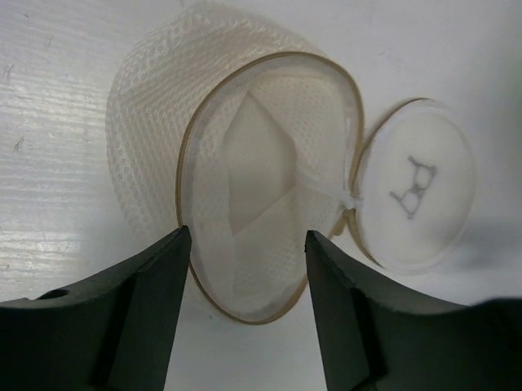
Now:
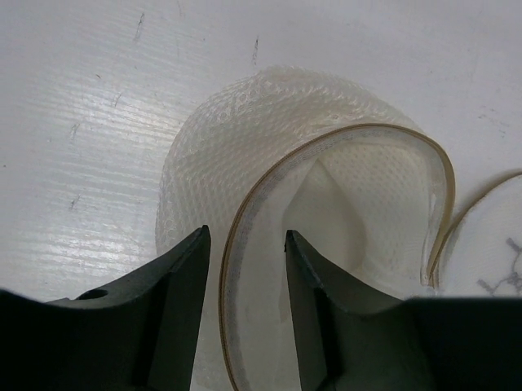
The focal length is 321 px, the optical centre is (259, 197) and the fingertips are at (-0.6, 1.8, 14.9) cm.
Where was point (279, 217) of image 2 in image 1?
[221, 139]
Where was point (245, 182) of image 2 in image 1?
[186, 114]
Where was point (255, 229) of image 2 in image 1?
[201, 150]
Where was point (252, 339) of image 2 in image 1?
[209, 251]
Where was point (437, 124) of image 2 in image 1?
[347, 59]
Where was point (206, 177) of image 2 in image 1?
[150, 111]
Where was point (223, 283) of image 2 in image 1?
[179, 203]
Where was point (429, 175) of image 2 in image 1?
[343, 101]
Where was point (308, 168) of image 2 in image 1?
[242, 97]
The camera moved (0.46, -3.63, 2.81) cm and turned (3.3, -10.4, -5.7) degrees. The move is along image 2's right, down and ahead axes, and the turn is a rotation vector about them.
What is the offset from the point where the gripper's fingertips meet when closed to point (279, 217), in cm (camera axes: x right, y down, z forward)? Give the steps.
Match in image 1: (221, 139)
Lens distortion: small
Corrected for the turn = (221, 139) rotated by (-3.3, 10.4, 5.7) degrees = (284, 158)
Disparity in y = 158 - 217 = -59 px
Pixels from centre = 158 - 197 = -39 px
Depth = (focal length * move down - pixels from centre * move ahead) / disparity = (321 * (-3.63) - (-39) * 2.81) / (-59) = (-1165.23 - (-109.59)) / (-59) = -1055.64 / (-59) = 17.9 cm
Right of the camera = (x - centre x) * depth / focal length = (279 - 259) * 17.9 / 321 = 1.1 cm
Down from the camera = (y - centre y) * depth / focal length = (217 - 197) * 17.9 / 321 = 1.1 cm
Offset = (right, down, depth) - fingertips = (1.1, 1.1, 17.9) - (-0.6, 1.8, 14.9) = (1.7, -0.7, 3.0) cm
Would closing now pinch that exact spot? no
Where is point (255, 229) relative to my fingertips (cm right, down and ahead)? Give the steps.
Match in image 1: (201, 150)
Lens distortion: small
Corrected for the turn = (201, 150) rotated by (-3.3, 10.4, 5.7) degrees = (264, 167)
Disparity in y = 167 - 229 = -62 px
Pixels from centre = 167 - 197 = -30 px
Depth = (focal length * move down - pixels from centre * move ahead) / disparity = (321 * (-3.63) - (-30) * 2.81) / (-62) = (-1165.23 - (-84.3)) / (-62) = -1080.93 / (-62) = 17.4 cm
Right of the camera = (x - centre x) * depth / focal length = (255 - 259) * 17.4 / 321 = -0.2 cm
Down from the camera = (y - centre y) * depth / focal length = (229 - 197) * 17.4 / 321 = 1.7 cm
Offset = (right, down, depth) - fingertips = (-0.2, 1.7, 17.4) - (-0.6, 1.8, 14.9) = (0.4, -0.1, 2.5) cm
Would closing now pinch that exact spot? no
